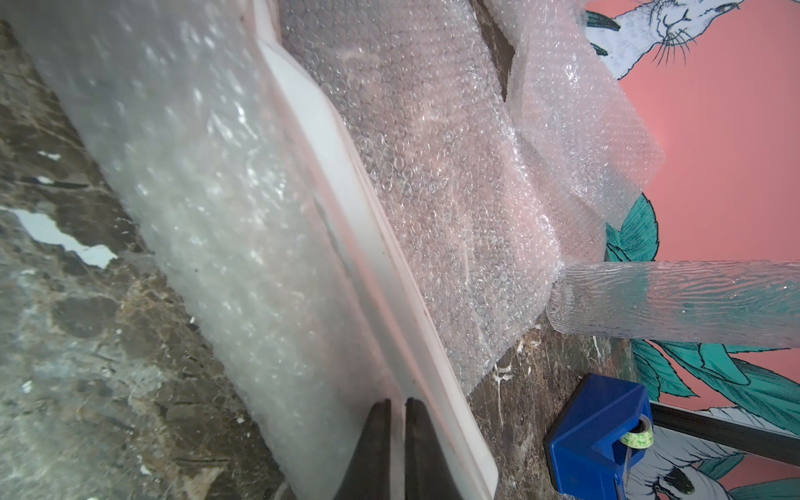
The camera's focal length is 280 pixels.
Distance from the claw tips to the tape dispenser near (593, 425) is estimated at three hundred thirty-one millimetres.
